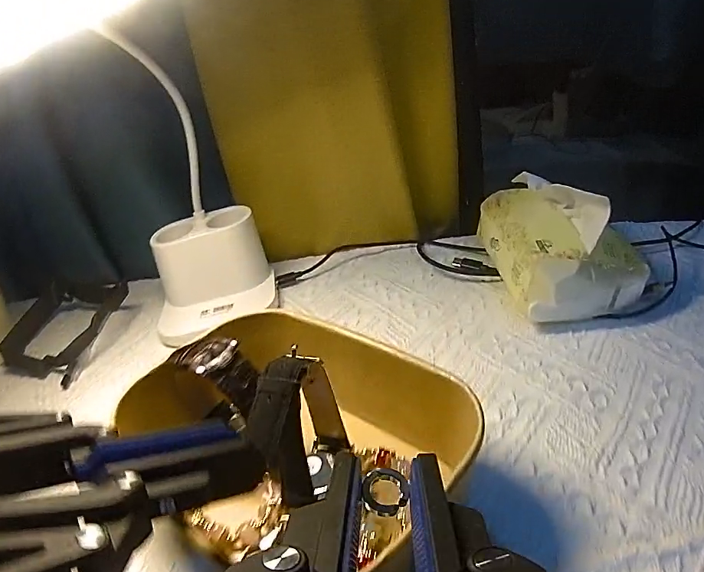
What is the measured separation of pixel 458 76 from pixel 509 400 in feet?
0.874

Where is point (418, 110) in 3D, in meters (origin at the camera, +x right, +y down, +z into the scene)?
(0.053, -0.147, 0.371)

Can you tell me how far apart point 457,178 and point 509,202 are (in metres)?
0.096

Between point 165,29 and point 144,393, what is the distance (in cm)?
32.4

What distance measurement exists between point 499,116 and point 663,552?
0.359m

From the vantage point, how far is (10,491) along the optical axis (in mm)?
112

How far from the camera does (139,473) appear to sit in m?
0.116

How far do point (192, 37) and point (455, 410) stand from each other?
0.367 m

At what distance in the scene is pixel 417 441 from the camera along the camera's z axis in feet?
0.704

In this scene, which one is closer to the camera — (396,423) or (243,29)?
(396,423)

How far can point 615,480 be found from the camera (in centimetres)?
17.8

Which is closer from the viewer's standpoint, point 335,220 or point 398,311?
point 398,311

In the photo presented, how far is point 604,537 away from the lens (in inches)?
6.10

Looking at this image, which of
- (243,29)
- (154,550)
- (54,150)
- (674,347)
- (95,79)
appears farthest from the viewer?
(54,150)

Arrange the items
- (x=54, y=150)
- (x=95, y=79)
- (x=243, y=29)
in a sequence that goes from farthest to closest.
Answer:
1. (x=54, y=150)
2. (x=95, y=79)
3. (x=243, y=29)

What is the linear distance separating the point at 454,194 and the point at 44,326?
0.440 m

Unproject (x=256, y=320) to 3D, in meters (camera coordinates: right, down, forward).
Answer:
(-0.054, 0.019, 0.261)

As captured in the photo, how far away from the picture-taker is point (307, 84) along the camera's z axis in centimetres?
35.5

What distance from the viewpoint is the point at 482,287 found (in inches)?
13.80

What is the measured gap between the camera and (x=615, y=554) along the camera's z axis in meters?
0.146

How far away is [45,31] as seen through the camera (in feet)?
0.633

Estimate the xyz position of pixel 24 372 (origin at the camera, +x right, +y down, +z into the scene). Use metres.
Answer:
(-0.305, 0.068, 0.356)

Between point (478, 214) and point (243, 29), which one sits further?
point (478, 214)
